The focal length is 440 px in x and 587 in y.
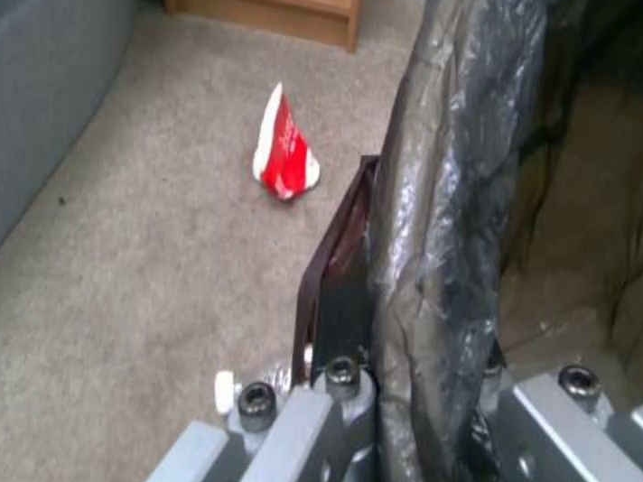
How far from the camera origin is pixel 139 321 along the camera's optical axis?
1.569 feet

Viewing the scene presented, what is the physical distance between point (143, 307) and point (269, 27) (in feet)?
1.772

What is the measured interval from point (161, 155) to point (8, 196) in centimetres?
18.0

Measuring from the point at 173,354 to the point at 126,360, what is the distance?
0.044m

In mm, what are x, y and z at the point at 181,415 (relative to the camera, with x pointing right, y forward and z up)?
(-132, 425, -125)

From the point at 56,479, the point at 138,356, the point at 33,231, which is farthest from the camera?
the point at 33,231

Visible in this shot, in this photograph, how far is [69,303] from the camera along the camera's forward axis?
482 millimetres

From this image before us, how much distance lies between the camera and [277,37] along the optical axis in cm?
86.2

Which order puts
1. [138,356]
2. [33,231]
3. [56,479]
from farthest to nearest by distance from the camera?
1. [33,231]
2. [138,356]
3. [56,479]

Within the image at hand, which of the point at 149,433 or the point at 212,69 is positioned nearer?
the point at 149,433

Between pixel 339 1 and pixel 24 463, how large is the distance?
0.724 meters

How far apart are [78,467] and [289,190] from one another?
1.085ft

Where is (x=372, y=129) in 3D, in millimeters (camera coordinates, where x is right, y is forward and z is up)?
(87, 732, 139)

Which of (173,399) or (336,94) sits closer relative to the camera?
(173,399)

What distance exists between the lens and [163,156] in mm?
629

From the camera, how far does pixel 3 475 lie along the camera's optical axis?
1.249 ft

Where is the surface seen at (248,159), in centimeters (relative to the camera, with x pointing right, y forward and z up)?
(-10.4, 64.9, 8.9)

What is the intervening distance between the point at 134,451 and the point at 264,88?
49.5cm

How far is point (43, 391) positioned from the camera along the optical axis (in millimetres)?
425

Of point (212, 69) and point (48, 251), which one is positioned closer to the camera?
point (48, 251)

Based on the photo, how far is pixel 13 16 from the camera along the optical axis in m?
0.499

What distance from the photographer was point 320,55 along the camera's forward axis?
0.840 metres

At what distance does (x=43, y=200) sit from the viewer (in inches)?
22.10
